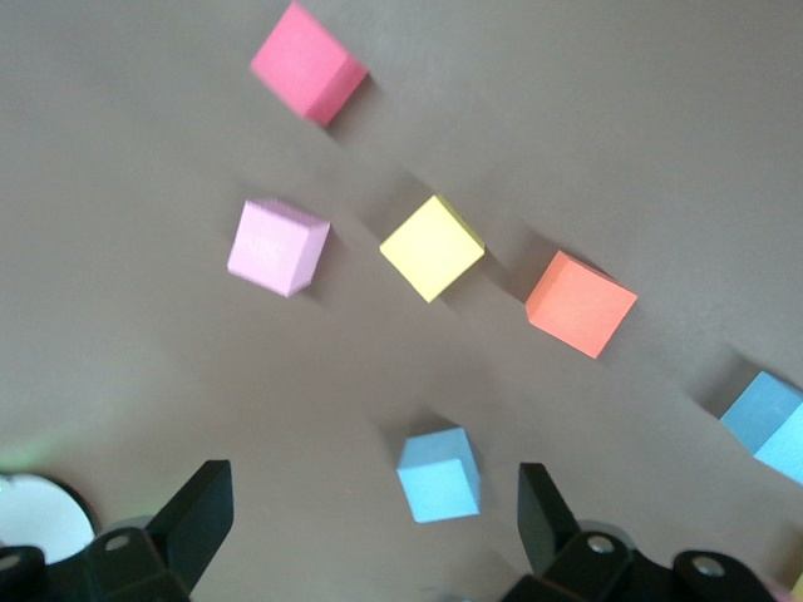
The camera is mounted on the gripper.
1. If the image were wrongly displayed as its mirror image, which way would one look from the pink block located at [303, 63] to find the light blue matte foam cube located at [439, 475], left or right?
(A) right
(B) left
(B) left
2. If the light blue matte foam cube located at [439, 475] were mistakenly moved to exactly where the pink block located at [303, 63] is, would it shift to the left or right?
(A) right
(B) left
(B) left
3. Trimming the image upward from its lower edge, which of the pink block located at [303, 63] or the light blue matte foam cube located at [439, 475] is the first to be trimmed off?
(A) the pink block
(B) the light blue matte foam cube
(B) the light blue matte foam cube
